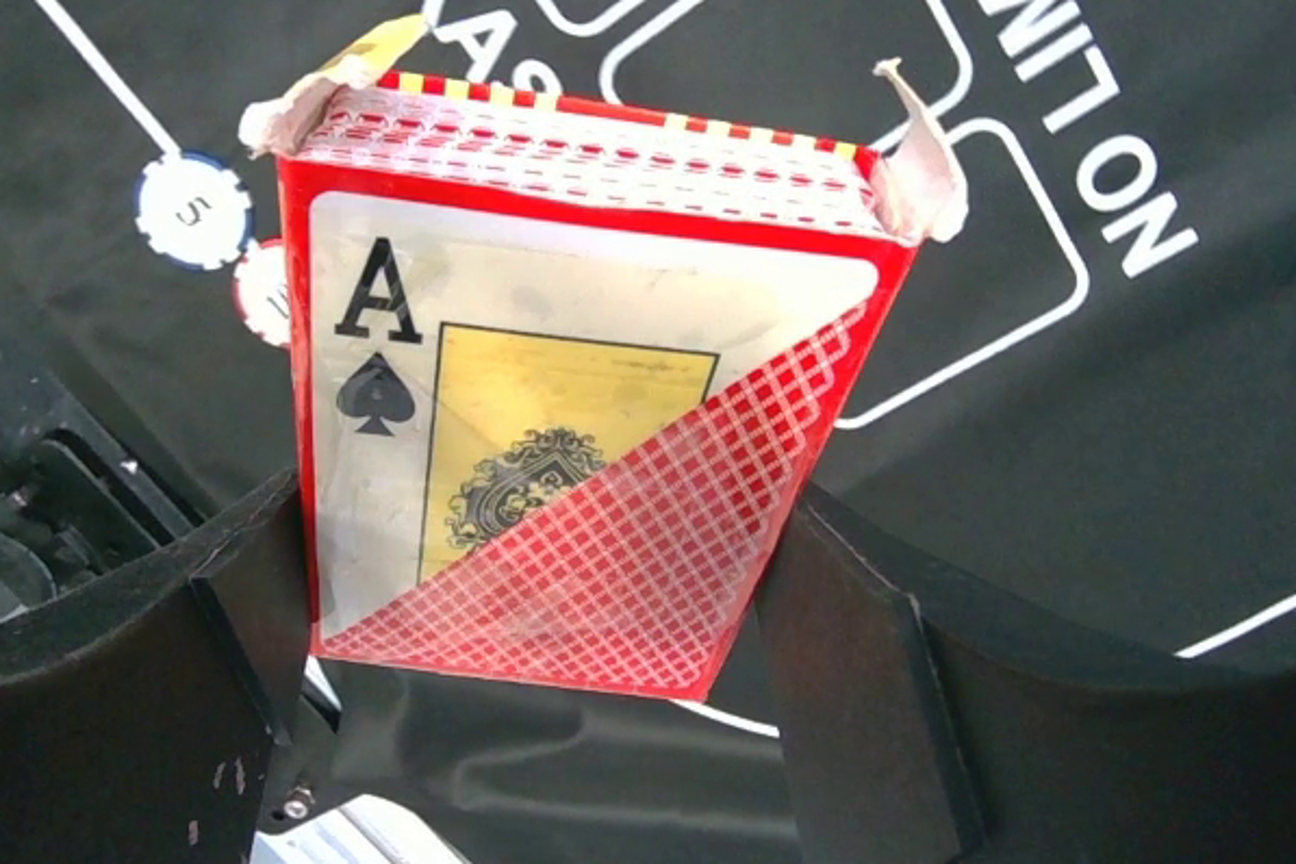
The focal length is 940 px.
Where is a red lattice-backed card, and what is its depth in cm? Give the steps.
Location: (600, 276)
Endpoints: (296, 379), (846, 394)
Size in the image = √((846 − 296)² + (394 − 379)²) = 550 px
Physical size ≈ 6.6 cm
Distance from the camera = focal length × physical size / size in the image = 940 × 6.6 / 550 = 11.3 cm
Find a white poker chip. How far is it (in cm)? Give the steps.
Location: (189, 194)
Endpoints: (137, 211), (252, 211)
Size in the image = 252 − 137 = 115 px
Physical size ≈ 4.0 cm
Distance from the camera = focal length × physical size / size in the image = 940 × 4.0 / 115 = 32.7 cm
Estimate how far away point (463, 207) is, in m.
0.099
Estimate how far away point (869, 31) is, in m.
0.275
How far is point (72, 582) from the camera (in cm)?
37.5
